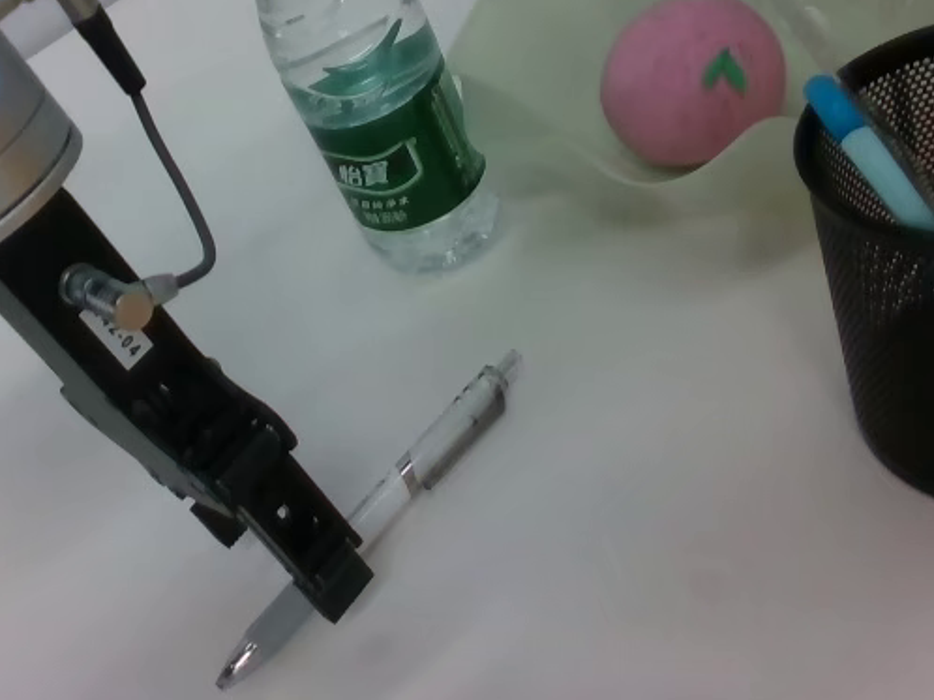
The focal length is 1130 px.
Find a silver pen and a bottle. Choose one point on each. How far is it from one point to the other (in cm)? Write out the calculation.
Silver pen: at (479, 404), depth ≈ 39.4 cm
Bottle: at (349, 42), depth ≈ 39.8 cm
Offset in the image plane ≈ 13.4 cm
Depth offset = 39.8 - 39.4 = 0.4 cm
Total distance = sqrt(offset in the image plane^2 + depth offset^2) = sqrt(13.4^2 + 0.4^2) = 13.4 cm
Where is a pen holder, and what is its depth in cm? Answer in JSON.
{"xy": [888, 269], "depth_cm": 26.6}
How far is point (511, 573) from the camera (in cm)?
35.0
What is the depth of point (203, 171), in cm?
60.0
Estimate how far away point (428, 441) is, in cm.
38.7
